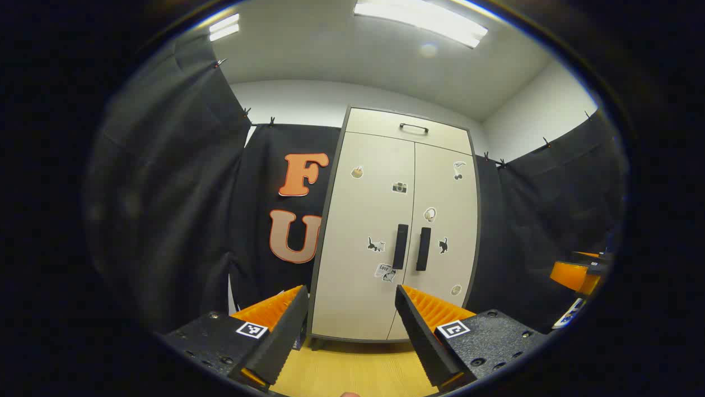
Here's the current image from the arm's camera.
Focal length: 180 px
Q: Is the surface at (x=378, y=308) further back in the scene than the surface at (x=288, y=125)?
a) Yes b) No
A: b
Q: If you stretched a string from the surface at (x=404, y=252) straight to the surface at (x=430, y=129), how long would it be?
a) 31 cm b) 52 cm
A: b
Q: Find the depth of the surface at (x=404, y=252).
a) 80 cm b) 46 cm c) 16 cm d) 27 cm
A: b
